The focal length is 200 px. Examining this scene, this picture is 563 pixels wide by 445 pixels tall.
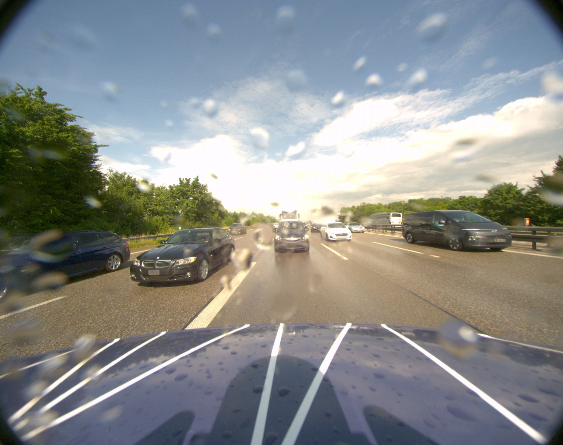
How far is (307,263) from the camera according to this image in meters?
7.89

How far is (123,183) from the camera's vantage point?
24644mm

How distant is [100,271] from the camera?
620cm

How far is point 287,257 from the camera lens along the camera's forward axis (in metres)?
9.48

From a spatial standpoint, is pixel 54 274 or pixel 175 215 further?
pixel 175 215

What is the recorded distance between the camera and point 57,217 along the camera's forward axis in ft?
38.8

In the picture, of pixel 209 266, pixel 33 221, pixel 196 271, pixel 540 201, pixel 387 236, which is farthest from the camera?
pixel 540 201

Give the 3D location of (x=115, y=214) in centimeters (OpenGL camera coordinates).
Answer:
(-1460, 87, -1725)

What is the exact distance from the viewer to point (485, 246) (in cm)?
858

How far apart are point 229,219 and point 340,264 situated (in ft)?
143

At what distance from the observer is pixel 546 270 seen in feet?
19.6

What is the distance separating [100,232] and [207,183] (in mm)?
19939

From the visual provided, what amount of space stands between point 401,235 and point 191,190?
2831 centimetres

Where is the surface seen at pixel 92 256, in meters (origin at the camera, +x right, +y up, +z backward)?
(-5.77, -0.98, -6.01)

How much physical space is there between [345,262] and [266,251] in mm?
4821

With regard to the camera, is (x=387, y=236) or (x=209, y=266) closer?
(x=209, y=266)

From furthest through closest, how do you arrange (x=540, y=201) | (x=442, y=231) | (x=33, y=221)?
(x=540, y=201)
(x=33, y=221)
(x=442, y=231)

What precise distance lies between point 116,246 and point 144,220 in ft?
57.7

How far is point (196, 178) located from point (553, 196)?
51621 mm

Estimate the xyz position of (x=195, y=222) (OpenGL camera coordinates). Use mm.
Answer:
(-13401, 390, -30358)

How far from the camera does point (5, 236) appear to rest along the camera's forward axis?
953 centimetres

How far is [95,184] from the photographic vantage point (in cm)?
1339

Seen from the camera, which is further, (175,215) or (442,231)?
(175,215)
